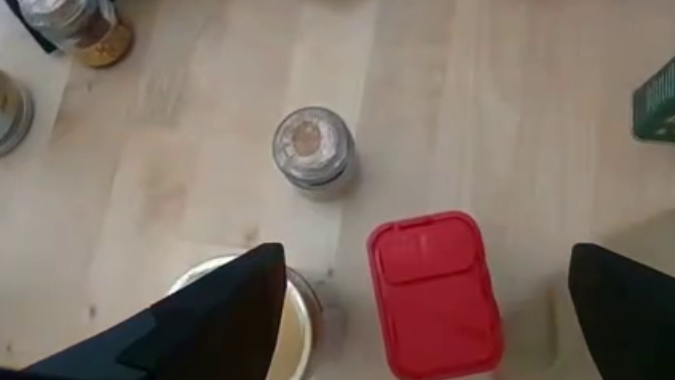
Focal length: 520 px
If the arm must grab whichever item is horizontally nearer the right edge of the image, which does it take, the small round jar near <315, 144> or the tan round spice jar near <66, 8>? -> The small round jar
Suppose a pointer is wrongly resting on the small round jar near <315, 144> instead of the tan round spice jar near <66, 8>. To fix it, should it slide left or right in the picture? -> Left
